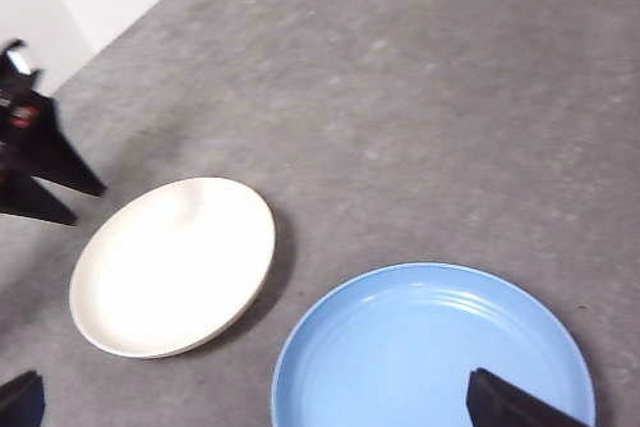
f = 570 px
Camera-to-round cream matte plate seen at x=175, y=265 range in centimetres? Answer in a sentence. -> Looking through the camera, the round cream matte plate seen at x=175, y=265 is about 54.5 cm away.
Q: lateral offset of the round cream matte plate seen at x=175, y=265 from the end effector's fingertips. [centimetres] Answer in a sentence. -> The left/right displacement of the round cream matte plate seen at x=175, y=265 relative to the tool tip is 7.6 cm left.
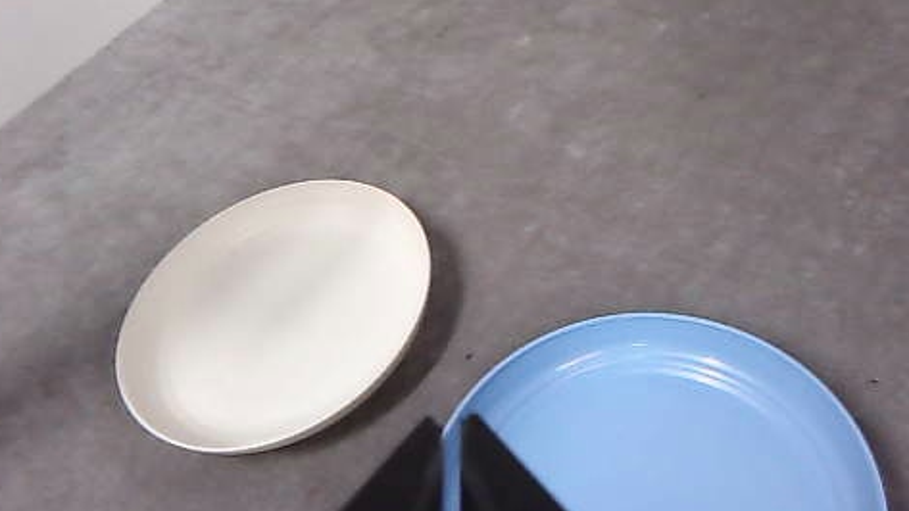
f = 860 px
Camera-to-blue plate seen at x=708, y=462 range in centimetres? Answer in a sentence. -> Looking through the camera, the blue plate seen at x=708, y=462 is about 40.5 cm away.
Q: lateral offset of the blue plate seen at x=708, y=462 from the end effector's fingertips. [centimetres] Answer in a sentence. -> The left/right displacement of the blue plate seen at x=708, y=462 relative to the tool tip is 12.1 cm right.
